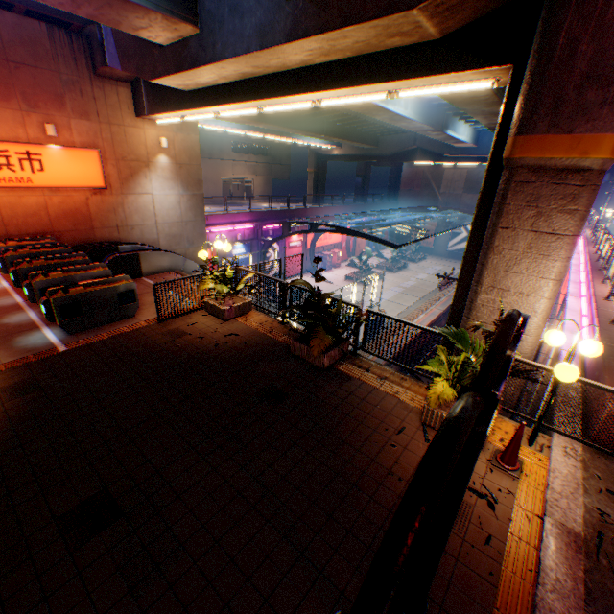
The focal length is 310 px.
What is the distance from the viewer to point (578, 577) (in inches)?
139

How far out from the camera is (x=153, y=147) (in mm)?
15344

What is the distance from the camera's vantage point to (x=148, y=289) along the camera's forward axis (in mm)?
11281

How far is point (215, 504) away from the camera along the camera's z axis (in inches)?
163

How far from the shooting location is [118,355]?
23.9ft

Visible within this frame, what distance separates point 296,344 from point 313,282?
25.2 m

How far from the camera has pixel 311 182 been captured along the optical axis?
46312 millimetres

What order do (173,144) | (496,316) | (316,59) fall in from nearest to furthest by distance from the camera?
(496,316), (316,59), (173,144)

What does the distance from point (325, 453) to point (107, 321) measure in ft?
23.6

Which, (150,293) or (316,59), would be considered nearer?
(316,59)

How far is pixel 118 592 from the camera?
3240 mm

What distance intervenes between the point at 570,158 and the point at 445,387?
4213 millimetres

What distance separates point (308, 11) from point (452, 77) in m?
3.30

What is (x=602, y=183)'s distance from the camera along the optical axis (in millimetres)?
49594

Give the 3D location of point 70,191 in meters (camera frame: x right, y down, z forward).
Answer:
(-10.28, -5.02, 13.34)

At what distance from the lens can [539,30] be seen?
15.8 feet

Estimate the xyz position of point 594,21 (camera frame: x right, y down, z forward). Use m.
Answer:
(4.09, -4.06, 4.37)

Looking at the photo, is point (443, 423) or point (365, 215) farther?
point (365, 215)

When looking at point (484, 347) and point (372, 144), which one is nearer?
point (484, 347)

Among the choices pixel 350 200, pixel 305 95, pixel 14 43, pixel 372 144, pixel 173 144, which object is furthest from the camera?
pixel 350 200

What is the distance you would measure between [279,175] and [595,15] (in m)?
55.1

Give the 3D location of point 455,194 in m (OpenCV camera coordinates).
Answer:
(20.78, -15.80, 43.03)

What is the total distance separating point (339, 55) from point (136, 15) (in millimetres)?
5327
